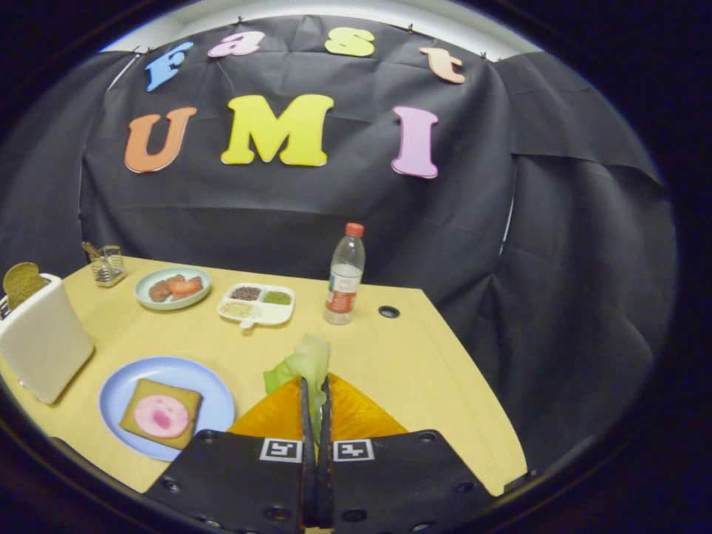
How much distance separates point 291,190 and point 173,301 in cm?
50.7

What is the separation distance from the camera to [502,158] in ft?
2.230

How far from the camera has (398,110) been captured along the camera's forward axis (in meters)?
0.627

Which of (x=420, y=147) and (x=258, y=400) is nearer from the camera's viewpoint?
(x=258, y=400)

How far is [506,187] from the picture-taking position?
71.7cm

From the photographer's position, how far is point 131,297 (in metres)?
0.393

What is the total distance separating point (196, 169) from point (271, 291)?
1.820 ft

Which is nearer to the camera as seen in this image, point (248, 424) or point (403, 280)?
point (248, 424)

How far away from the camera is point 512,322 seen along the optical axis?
697mm

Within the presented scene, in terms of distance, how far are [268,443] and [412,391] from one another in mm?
348

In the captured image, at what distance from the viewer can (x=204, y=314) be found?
1.405ft

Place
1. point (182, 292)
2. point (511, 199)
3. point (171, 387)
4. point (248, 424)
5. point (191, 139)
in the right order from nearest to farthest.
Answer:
point (248, 424)
point (171, 387)
point (182, 292)
point (191, 139)
point (511, 199)

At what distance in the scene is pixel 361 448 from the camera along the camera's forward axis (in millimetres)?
57

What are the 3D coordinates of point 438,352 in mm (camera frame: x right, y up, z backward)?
(177, -201, -447)

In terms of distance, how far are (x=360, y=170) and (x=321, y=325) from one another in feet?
1.797

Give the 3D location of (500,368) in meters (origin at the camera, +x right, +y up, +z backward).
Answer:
(0.555, -0.417, -0.684)

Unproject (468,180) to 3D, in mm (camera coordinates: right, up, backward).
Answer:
(413, 353, -737)

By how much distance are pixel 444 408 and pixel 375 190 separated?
2.288 feet

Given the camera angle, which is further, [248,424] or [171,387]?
[171,387]

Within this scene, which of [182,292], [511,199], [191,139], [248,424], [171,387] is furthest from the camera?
[511,199]

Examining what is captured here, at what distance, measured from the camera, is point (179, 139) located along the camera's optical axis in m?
0.539

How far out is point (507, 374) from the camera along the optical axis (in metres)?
0.642

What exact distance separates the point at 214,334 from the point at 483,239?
89.8cm
